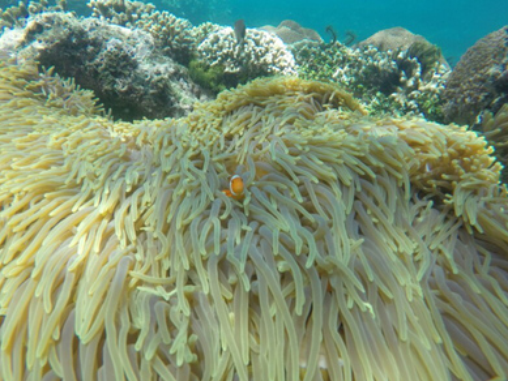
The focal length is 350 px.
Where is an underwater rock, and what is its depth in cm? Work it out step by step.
Position in the image: (110, 65)
Opposite edges: (16, 29), (193, 102)
Span in pixels = √((193 − 16)² + (102 − 29)²) = 191 px
True span ≈ 42.0 cm
Distance = focal length × true span ÷ span in pixels = 350 × 42.0 ÷ 191 = 77.0 cm
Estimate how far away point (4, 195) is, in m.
0.402
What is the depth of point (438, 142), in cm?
42.9
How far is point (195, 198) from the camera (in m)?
0.398
